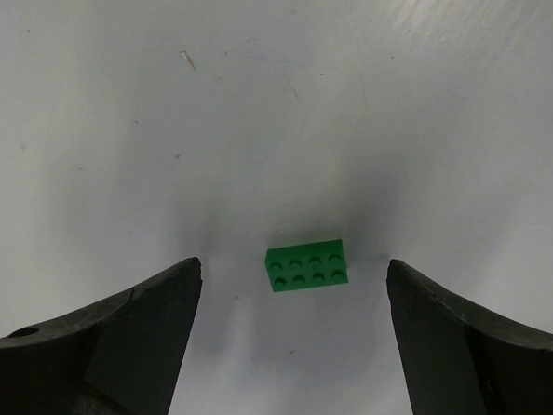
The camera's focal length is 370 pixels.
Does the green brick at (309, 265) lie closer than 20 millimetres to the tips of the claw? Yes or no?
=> yes
